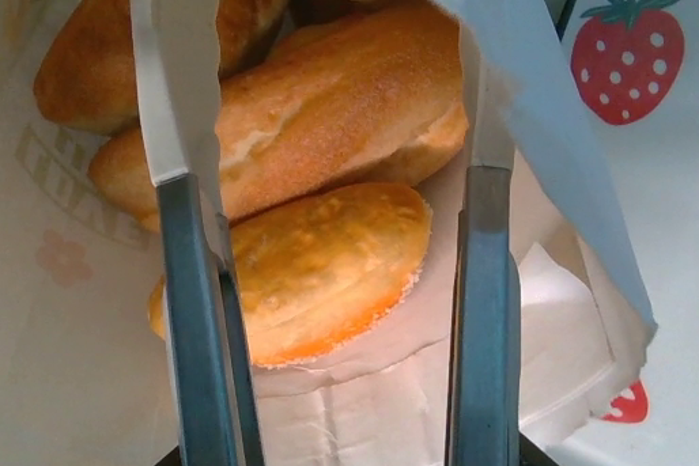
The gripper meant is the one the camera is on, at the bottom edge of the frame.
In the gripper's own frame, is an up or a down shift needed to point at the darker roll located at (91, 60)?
The gripper should go up.
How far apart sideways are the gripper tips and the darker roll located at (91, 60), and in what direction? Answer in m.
Looks like 0.099 meters to the left.
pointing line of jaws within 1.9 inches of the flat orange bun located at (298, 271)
Yes.
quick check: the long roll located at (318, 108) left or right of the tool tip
Left.
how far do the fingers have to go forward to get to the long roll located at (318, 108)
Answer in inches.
4.8 inches in the pointing direction.
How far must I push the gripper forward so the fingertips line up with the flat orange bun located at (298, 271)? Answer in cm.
9.3 centimeters along the approach axis.
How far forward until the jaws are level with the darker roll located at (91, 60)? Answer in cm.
14.3 centimeters from the fingertips.
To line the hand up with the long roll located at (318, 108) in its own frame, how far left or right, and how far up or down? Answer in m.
It's 0.013 meters to the left and 0.038 meters up.
